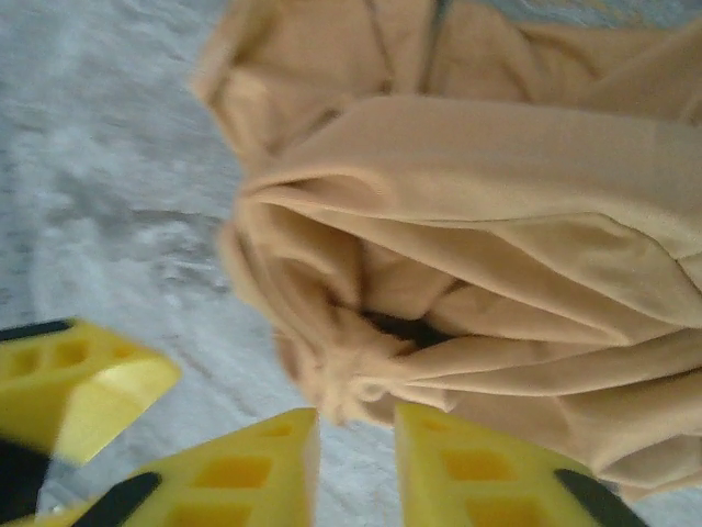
Quick one: depth of the spot at pixel (473, 334)?
A. 14.9 cm
B. 27.1 cm
A.
For this image, determine the depth of the spot at pixel (653, 215).
A. 9.6 cm
B. 20.9 cm
C. 4.4 cm
A.
What depth does the camera see the spot at pixel (644, 125) at?
A. 21.4 cm
B. 10.2 cm
B.
From where this photo was taken, how far away is the spot at pixel (228, 512)?
A. 5.9 cm
B. 3.8 cm
C. 2.4 cm
D. 1.6 cm
A.
Determine whether the spot at pixel (131, 326) or the spot at pixel (36, 167) is closer to the camera.
A. the spot at pixel (36, 167)
B. the spot at pixel (131, 326)
B.
Is the spot at pixel (434, 100) less than 25 cm from the camera?
A. Yes
B. No
A.
